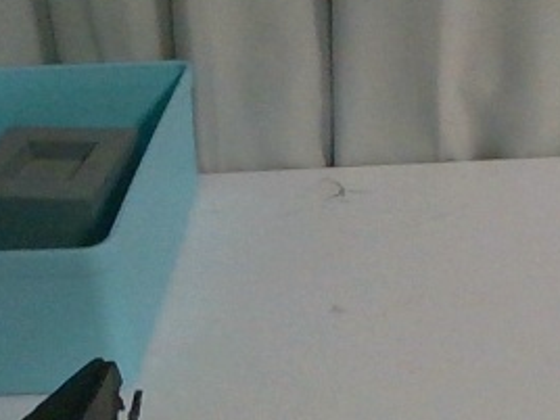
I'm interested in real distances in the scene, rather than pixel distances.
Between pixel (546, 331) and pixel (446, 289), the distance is 7 centimetres.
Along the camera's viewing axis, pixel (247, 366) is 49 centimetres out.
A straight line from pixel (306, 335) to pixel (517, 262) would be 15 centimetres long.
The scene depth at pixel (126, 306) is 45 centimetres.
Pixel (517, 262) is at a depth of 55 centimetres.
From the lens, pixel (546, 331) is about 49 centimetres away.
